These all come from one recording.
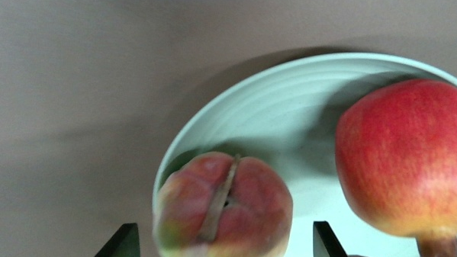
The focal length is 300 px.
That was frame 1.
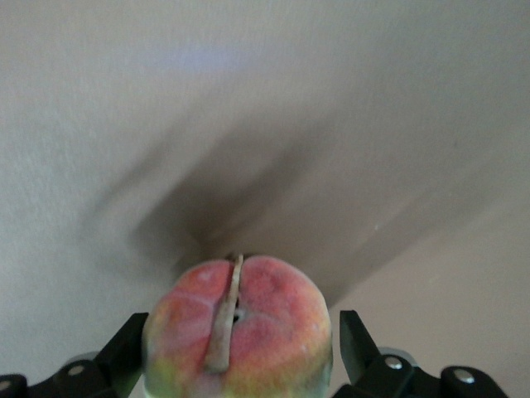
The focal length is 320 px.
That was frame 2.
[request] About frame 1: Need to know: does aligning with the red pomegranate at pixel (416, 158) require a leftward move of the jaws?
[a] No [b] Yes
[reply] a
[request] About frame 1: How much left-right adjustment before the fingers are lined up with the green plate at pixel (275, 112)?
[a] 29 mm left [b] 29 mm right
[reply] b
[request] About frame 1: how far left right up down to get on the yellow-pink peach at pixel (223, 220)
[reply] 0 mm left; 14 mm up
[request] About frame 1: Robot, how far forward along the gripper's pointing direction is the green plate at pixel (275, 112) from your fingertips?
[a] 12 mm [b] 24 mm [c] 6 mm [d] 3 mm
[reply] b
